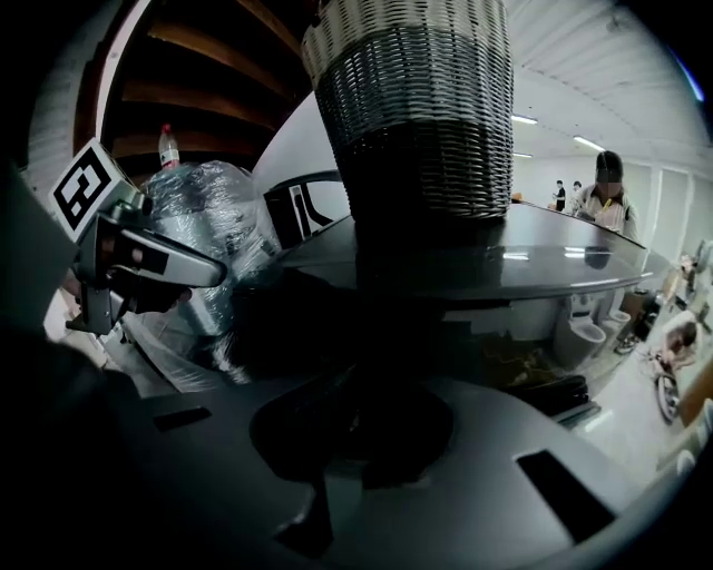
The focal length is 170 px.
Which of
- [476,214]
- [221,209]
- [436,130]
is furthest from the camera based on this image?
[221,209]

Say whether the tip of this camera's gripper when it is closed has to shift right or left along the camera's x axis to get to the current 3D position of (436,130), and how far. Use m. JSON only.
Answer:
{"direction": "right", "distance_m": 0.101}

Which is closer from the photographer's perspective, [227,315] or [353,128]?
[353,128]

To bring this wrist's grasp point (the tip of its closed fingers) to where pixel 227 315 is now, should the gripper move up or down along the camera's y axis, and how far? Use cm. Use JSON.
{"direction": "down", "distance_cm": 4.2}

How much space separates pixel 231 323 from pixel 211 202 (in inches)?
12.56

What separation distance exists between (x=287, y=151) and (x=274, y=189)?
2.133 feet

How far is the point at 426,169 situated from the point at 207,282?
27.6cm

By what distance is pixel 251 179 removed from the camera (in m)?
0.483

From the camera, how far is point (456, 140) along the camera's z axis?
0.510 feet

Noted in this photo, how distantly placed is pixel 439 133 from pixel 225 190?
516 millimetres

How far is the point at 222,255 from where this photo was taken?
0.350m

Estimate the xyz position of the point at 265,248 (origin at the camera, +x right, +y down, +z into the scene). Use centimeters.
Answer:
(-31.5, -10.2, 51.3)

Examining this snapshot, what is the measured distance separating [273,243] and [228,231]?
20.1 centimetres

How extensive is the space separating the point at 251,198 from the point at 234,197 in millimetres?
74

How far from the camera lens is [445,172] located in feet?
0.578

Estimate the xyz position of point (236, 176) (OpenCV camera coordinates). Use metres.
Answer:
(-0.380, -0.318, 0.399)

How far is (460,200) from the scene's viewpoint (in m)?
0.186

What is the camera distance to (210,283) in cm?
13.0

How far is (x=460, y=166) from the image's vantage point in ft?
0.554

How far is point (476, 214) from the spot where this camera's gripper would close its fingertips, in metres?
0.231

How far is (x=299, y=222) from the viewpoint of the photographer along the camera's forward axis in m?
0.949

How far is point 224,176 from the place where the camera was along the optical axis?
0.350 m

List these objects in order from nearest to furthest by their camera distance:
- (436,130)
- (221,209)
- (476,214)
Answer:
1. (436,130)
2. (476,214)
3. (221,209)

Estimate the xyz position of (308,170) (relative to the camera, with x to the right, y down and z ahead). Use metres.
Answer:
(-0.438, -0.919, 1.240)

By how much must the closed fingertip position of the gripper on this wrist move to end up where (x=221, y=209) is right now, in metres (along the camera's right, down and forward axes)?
(-0.357, -0.236, 0.240)

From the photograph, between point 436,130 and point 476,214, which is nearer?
point 436,130
